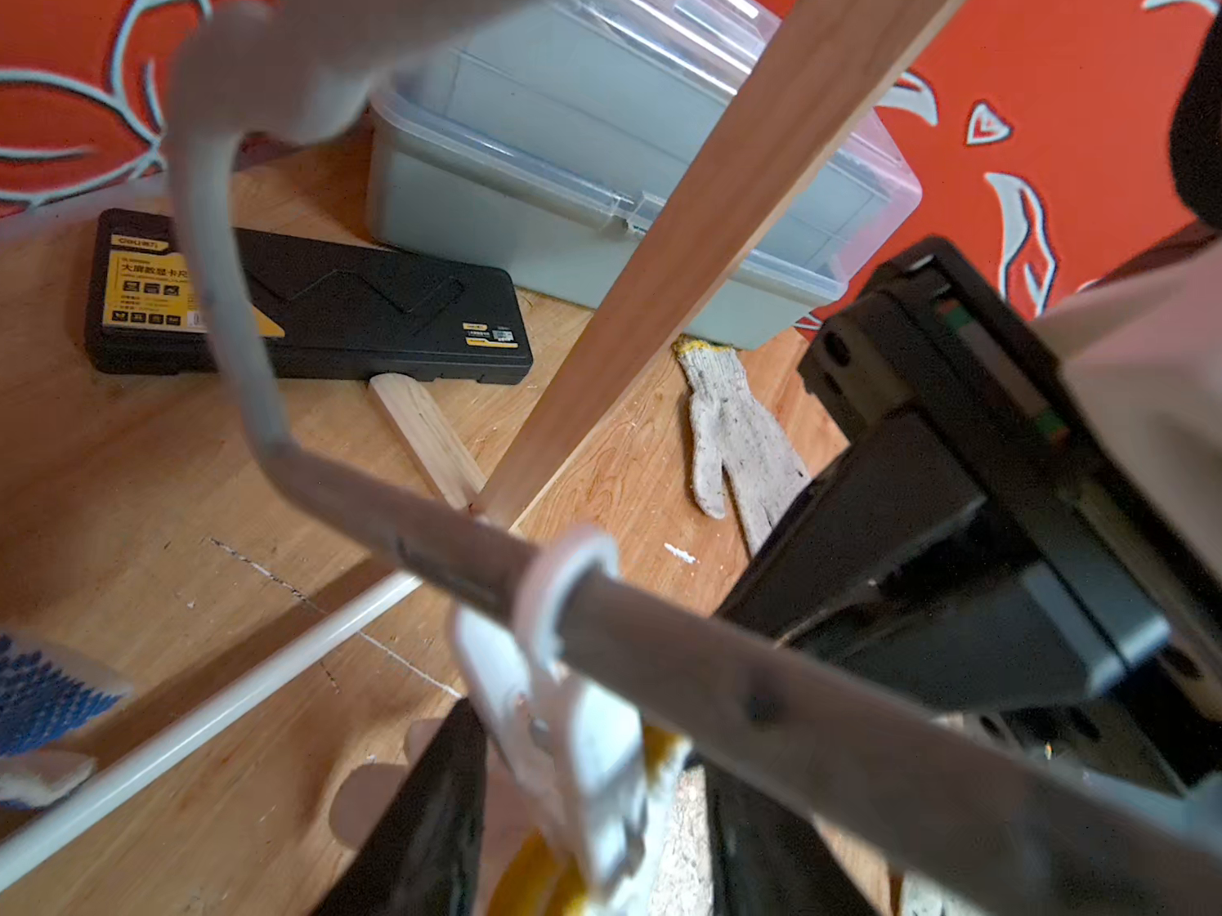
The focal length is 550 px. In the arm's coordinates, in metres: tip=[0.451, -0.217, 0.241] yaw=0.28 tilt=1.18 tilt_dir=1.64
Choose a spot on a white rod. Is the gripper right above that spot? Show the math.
White rod: at (102, 795)
Spot straight below the gripper: (589, 720)
Error right in the picture: about -0.100 m
Error up in the picture: about 0.002 m
Picture right, in the arm's axes = (cos(yaw), sin(yaw)) = (cos(0.28), sin(0.28)) = (0.961, 0.276)
Picture up, in the arm's axes = (-sin(yaw), cos(yaw)) = (-0.276, 0.961)
Move = error right * picture right + error up * picture up = -0.100 * (0.961, 0.276) + 0.002 * (-0.276, 0.961) = (-0.097, -0.026) m
Goal = tip + move = (0.451, -0.217) + (-0.097, -0.026) = (0.354, -0.243) m
Distance to move = sqrt((-0.097)^2 + (-0.026)^2) = 0.100 m
Lined up (within 0.02 m)? 0.100 >= 0.02, so no
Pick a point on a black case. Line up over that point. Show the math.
Black case: at (375, 311)
Spot straight below the gripper: (589, 720)
Error right in the picture: about -0.061 m
Error up in the picture: about 0.245 m
Picture right, in the arm's axes = (cos(yaw), sin(yaw)) = (cos(0.28), sin(0.28)) = (0.961, 0.276)
Picture up, in the arm's axes = (-sin(yaw), cos(yaw)) = (-0.276, 0.961)
Move = error right * picture right + error up * picture up = -0.061 * (0.961, 0.276) + 0.245 * (-0.276, 0.961) = (-0.126, 0.219) m
Goal = tip + move = (0.451, -0.217) + (-0.126, 0.219) = (0.325, 0.002) m
Distance to move = sqrt((-0.126)^2 + 0.219^2) = 0.253 m
Already lined up (within 0.02 m)? 0.253 >= 0.02, so no
